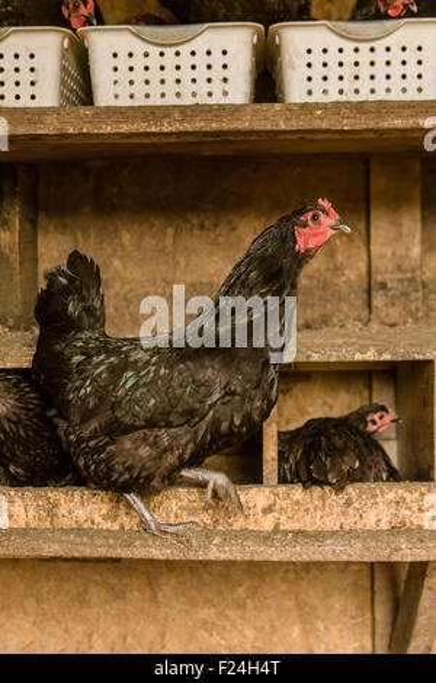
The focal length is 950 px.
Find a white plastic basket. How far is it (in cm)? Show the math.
Pixel: (175, 63)
Edges: (90, 66), (262, 61)
Size in pixels = √((262 − 90)² + (66 − 61)²) = 172 px
True size ≈ 25.5 cm
Depth = focal length × true size ÷ size in pixels = 950 × 25.5 ÷ 172 = 140.8 cm
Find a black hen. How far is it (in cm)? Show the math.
Pixel: (170, 381)
Edges: (69, 451), (348, 227)
Size in pixels = √((348 − 69)² + (451 − 227)²) = 358 px
True size ≈ 51.3 cm
Depth = focal length × true size ÷ size in pixels = 950 × 51.3 ÷ 358 = 136.1 cm
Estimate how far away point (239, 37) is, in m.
1.394
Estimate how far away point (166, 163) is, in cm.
174.8
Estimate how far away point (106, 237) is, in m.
1.761
